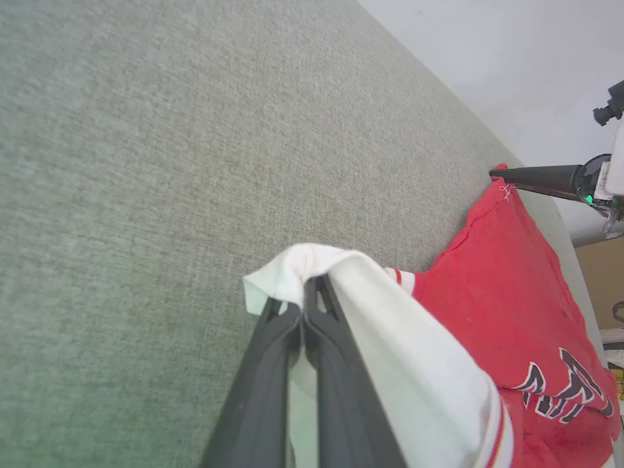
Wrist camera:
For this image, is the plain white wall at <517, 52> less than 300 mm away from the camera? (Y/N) N.
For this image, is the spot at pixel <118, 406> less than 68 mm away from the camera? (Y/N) N.
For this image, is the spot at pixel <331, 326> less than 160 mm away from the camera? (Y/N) Y.
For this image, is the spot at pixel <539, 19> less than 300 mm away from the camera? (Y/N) N.
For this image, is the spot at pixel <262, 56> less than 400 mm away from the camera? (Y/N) Y.
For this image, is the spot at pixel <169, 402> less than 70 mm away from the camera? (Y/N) N.
